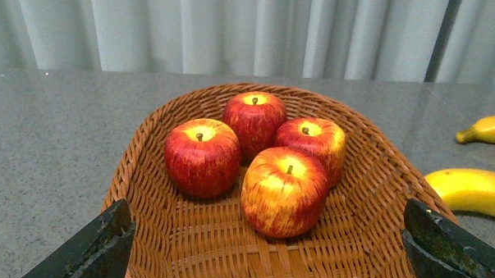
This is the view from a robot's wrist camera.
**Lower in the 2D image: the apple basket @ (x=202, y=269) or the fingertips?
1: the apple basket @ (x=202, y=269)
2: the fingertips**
1

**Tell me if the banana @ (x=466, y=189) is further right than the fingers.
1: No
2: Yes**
2

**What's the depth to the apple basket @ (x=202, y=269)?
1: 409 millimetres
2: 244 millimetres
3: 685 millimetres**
2

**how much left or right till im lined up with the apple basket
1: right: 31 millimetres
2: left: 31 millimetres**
2

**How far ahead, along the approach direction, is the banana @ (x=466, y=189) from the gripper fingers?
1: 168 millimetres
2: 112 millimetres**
1

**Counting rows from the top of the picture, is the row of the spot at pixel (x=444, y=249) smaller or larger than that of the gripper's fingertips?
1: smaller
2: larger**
2

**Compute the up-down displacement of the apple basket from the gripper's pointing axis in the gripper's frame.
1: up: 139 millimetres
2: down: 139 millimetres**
2

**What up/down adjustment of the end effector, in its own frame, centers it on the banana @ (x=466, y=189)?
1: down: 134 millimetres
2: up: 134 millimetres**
1

